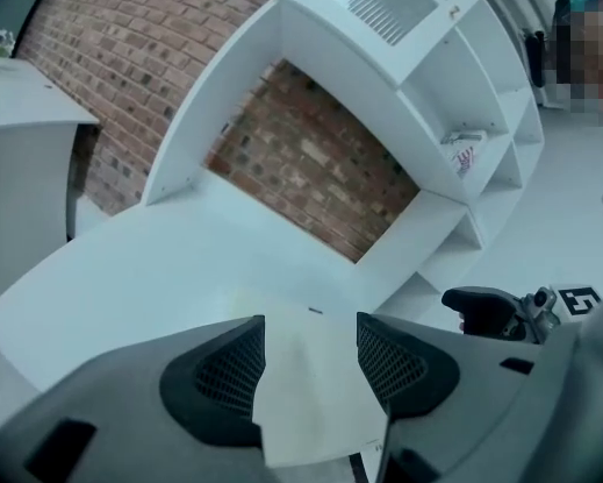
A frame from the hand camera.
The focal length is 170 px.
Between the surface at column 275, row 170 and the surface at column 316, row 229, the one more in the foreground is the surface at column 275, row 170.
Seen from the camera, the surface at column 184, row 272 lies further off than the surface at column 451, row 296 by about 10.0 cm.
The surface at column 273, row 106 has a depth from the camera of 48.2 cm.
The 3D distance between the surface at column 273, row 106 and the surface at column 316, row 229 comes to 48.1 cm.
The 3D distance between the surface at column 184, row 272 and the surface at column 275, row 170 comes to 44.9 cm.
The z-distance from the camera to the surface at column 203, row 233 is 38.7 cm.
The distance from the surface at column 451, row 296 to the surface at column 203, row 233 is 47.4 cm.
